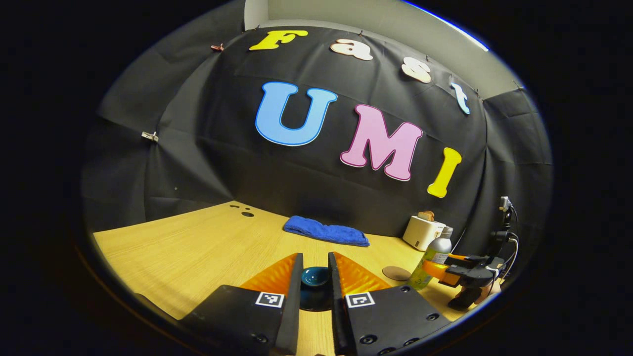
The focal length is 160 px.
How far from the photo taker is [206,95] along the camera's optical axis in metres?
0.530

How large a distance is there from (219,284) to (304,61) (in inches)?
40.90

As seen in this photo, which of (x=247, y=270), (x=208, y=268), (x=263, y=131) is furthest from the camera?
(x=263, y=131)

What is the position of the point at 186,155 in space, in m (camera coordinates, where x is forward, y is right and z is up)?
(0.543, -0.622, 0.142)

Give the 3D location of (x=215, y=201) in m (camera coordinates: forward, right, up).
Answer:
(0.695, -0.536, -0.116)

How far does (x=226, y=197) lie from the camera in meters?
0.732

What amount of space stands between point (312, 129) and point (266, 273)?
674mm

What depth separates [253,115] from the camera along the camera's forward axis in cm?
62.8

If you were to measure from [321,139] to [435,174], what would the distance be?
65.3cm

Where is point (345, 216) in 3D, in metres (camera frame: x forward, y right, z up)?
(0.749, 0.123, -0.189)

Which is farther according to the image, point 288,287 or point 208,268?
point 208,268

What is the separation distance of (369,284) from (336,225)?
0.687 m

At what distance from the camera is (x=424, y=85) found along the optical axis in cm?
67.6

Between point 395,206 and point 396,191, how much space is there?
93 millimetres

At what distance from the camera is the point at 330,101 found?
0.668 m

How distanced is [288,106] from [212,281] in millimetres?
752

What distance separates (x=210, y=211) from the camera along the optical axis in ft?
1.654

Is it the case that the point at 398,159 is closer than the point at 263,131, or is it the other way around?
the point at 263,131

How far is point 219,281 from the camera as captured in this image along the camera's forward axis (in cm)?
17.6

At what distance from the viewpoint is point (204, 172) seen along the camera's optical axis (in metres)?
0.637

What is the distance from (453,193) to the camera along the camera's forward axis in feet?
2.336

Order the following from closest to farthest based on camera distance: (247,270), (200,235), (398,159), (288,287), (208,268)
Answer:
(288,287)
(208,268)
(247,270)
(200,235)
(398,159)

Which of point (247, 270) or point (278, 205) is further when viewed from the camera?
point (278, 205)
